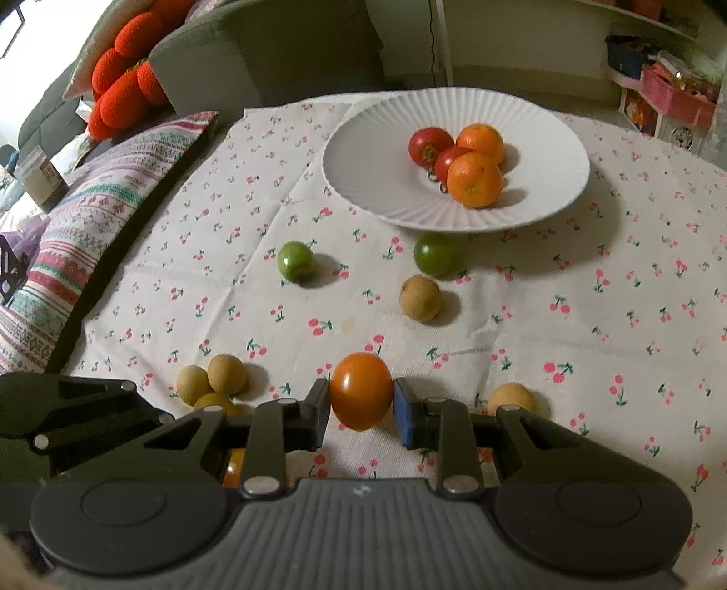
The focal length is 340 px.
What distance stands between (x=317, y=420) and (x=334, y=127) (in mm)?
365

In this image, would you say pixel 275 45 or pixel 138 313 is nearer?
pixel 138 313

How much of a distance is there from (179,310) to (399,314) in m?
0.186

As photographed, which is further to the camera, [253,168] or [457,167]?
[253,168]

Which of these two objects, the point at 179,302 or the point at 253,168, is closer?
the point at 179,302

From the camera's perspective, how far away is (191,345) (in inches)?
9.25

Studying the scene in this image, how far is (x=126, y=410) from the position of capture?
12.1cm

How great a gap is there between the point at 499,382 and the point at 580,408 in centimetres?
5.0

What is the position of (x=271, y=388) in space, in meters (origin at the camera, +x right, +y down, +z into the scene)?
(-0.055, 0.050, 0.201)

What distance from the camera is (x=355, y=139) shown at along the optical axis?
0.270 meters

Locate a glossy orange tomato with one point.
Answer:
(360,390)

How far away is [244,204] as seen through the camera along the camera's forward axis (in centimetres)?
31.7

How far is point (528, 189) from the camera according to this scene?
212mm

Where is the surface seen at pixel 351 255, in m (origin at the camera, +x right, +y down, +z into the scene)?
(-0.007, -0.039, 0.247)

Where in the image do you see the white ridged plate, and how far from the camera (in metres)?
(364,150), 0.268 metres

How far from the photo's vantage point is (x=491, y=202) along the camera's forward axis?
205 mm

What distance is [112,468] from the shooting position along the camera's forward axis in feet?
0.165

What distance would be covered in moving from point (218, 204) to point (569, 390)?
1.174 feet

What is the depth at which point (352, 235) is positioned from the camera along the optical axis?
25.7 centimetres
